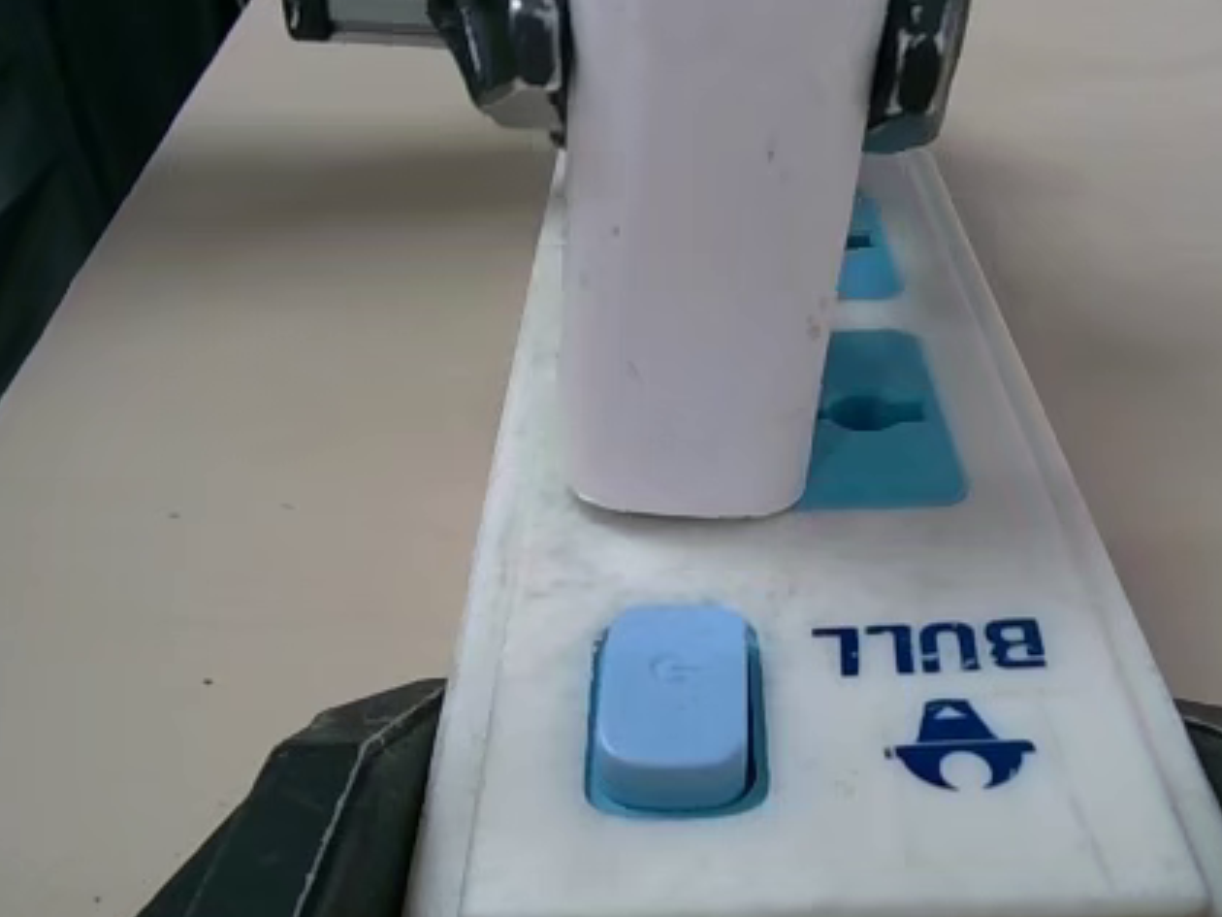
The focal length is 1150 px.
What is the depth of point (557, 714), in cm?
8.4
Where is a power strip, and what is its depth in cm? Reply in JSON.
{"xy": [807, 790], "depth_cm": 7.9}
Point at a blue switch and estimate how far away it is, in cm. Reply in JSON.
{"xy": [670, 703], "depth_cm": 8.0}
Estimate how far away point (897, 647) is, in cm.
8.9
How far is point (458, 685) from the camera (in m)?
0.09
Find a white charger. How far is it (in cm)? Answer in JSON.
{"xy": [702, 213], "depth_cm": 8.3}
